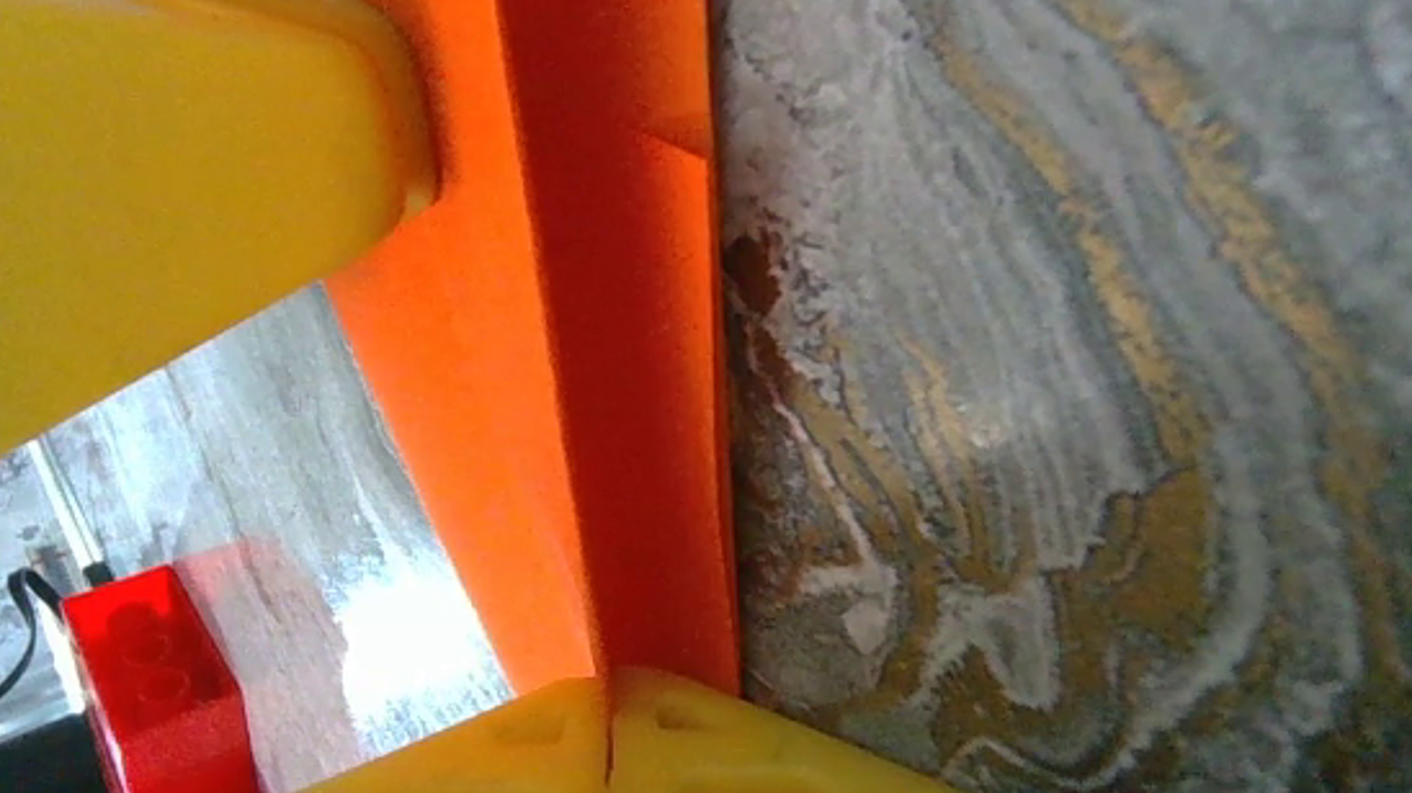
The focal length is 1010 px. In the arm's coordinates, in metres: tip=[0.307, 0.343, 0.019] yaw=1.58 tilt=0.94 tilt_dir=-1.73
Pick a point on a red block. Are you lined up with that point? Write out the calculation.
Red block: pixel (168, 711)
Where the gripper would land if lowered vertically: (659, 699)
Error right in the picture ≈ -0.183 m
Error up in the picture ≈ -0.106 m
Picture right, in the arm's axes = (cos(yaw), sin(yaw)) = (cos(1.58), sin(1.58)) = (-0.009, 1.000)
Picture up, in the arm's axes = (-sin(yaw), cos(yaw)) = (-1.000, -0.009)
Move = error right * picture right + error up * picture up = -0.183 * (-0.009, 1.000) + (-0.106) * (-1.000, -0.009) = (0.108, -0.182) m
New position = tip + move = (0.307, 0.343) + (0.108, -0.182) = (0.415, 0.161) m
Distance to move = sqrt(0.108^2 + (-0.182)^2) = 0.212 m
Lined up (within 0.02 m)? 0.212 >= 0.02, so no
